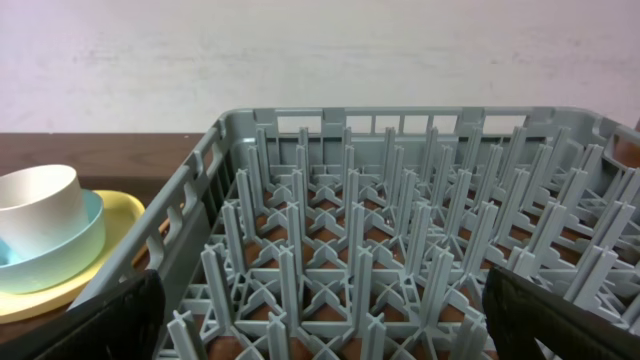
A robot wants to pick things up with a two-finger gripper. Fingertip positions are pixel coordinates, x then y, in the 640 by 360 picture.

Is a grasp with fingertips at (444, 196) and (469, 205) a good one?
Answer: Yes

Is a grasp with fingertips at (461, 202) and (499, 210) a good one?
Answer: No

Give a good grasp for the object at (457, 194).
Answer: [[440, 196], [476, 203]]

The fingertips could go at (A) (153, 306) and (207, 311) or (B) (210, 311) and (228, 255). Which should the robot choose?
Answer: B

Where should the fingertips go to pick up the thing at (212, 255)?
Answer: [[192, 284], [242, 281]]

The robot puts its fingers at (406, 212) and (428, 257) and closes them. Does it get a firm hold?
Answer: Yes

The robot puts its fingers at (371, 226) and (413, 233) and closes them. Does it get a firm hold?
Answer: No

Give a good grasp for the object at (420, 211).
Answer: [[398, 232], [439, 241]]

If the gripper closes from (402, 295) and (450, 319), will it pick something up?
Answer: No

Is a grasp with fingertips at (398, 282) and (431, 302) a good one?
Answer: No

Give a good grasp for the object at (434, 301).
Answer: [[420, 273], [452, 293]]

